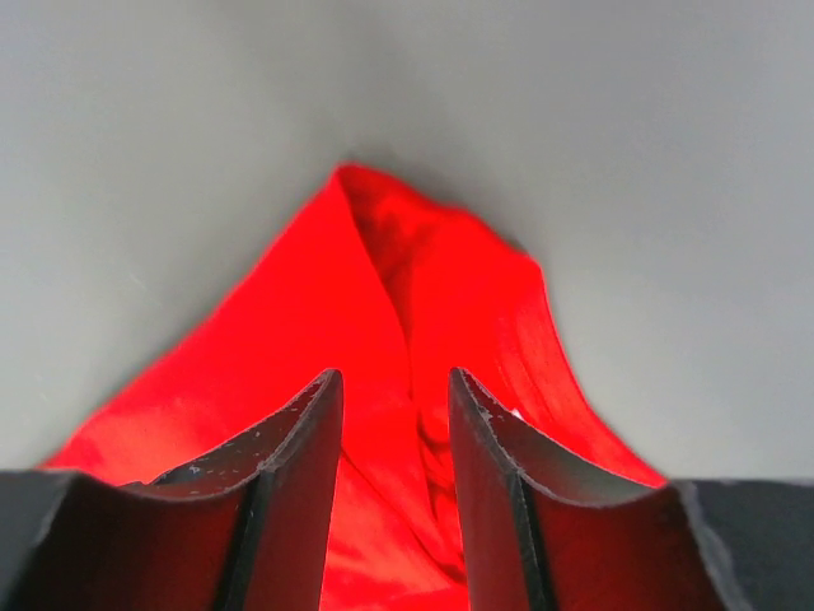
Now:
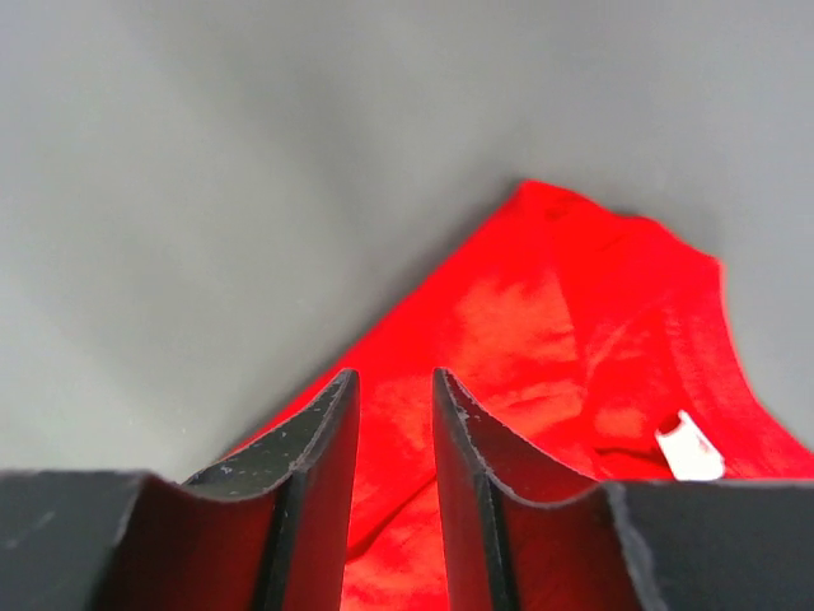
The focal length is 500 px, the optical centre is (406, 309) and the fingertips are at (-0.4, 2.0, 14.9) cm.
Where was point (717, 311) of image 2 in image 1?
[544, 314]
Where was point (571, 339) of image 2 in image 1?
[402, 335]
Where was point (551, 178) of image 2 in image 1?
[366, 161]
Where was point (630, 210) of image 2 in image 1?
[445, 197]
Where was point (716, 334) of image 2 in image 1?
[545, 337]
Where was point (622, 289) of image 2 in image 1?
[444, 286]
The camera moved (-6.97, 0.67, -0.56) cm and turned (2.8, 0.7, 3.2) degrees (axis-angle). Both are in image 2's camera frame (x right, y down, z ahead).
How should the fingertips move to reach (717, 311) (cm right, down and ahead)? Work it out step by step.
In image 1: (544, 314)
Lens distortion: small
With the camera's turn undone = (544, 314) rotated by (-2.8, -0.7, -3.2) degrees = (538, 331)
Shift in x = 538 - 717 = -179 px
Pixels from centre = 538 - 406 = 132 px
Depth = (focal length * move right - pixels from centre * move ahead) / shift = (500 * (-6.97) - 132 * (-0.56)) / (-179) = (-3485 - (-73.92)) / (-179) = -3411.08 / (-179) = 19.1 cm
Right of the camera = (x - centre x) * depth / focal length = (717 - 406) * 19.1 / 500 = 11.9 cm
Down from the camera = (y - centre y) * depth / focal length = (311 - 309) * 19.1 / 500 = 0.1 cm
Offset = (right, down, depth) - fingertips = (11.9, 0.1, 19.1) - (-0.4, 2.0, 14.9) = (12.3, -1.9, 4.2) cm
Between the fingers? no
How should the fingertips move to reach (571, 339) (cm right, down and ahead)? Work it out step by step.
In image 1: (402, 335)
Lens distortion: small
With the camera's turn undone = (402, 335) rotated by (-2.8, -0.7, -3.2) degrees = (398, 360)
Shift in x = 398 - 571 = -173 px
Pixels from centre = 398 - 406 = -8 px
Depth = (focal length * move right - pixels from centre * move ahead) / shift = (500 * (-6.97) - (-8) * (-0.56)) / (-173) = (-3485 - 4.48) / (-173) = -3489.48 / (-173) = 20.2 cm
Right of the camera = (x - centre x) * depth / focal length = (571 - 406) * 20.2 / 500 = 6.7 cm
Down from the camera = (y - centre y) * depth / focal length = (339 - 309) * 20.2 / 500 = 1.2 cm
Offset = (right, down, depth) - fingertips = (6.7, 1.2, 20.2) - (-0.4, 2.0, 14.9) = (7.1, -0.8, 5.3) cm
Between the fingers? no
